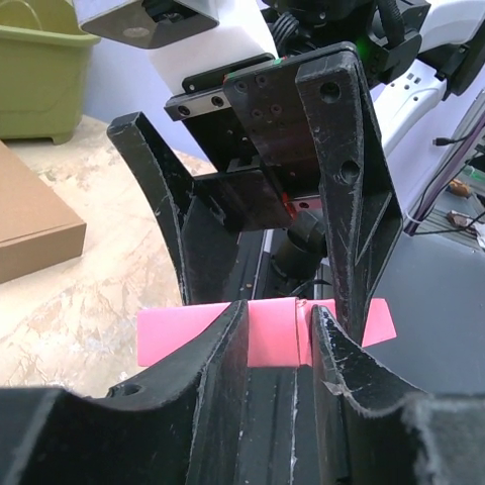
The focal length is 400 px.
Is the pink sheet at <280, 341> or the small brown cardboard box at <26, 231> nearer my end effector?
the pink sheet
